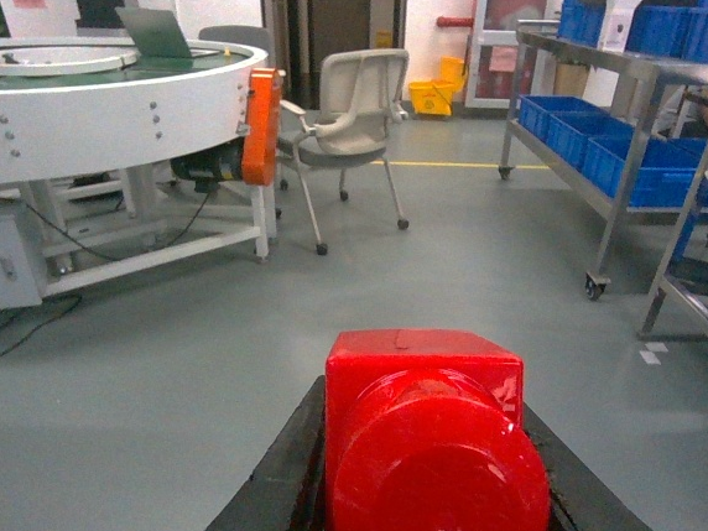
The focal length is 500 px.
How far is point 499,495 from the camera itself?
60 millimetres

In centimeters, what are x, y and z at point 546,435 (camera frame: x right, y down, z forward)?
(2.9, 2.6, 7.4)

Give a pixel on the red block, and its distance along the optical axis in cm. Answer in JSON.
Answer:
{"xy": [428, 451], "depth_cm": 6.0}

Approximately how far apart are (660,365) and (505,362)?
76.50 inches

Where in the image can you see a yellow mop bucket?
(435,97)

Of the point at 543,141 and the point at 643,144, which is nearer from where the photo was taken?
the point at 643,144

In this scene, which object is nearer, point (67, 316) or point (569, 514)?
point (569, 514)

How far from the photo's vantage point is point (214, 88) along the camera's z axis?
170.1 centimetres

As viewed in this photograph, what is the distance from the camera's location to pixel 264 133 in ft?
6.18

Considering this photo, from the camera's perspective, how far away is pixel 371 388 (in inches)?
2.87

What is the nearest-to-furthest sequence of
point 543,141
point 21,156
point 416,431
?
point 416,431 < point 21,156 < point 543,141

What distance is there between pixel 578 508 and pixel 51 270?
8.214 ft

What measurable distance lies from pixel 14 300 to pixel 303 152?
1.26 metres

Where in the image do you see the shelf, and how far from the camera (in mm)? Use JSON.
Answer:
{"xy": [628, 171], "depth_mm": 1789}

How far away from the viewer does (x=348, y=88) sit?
2080 millimetres

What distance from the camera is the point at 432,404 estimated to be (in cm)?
6.3

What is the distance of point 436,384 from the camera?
0.07 meters

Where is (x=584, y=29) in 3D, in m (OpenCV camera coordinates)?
(1.140, -1.169, 2.473)

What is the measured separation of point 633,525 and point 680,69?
1.98 meters

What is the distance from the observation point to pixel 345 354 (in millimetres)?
76
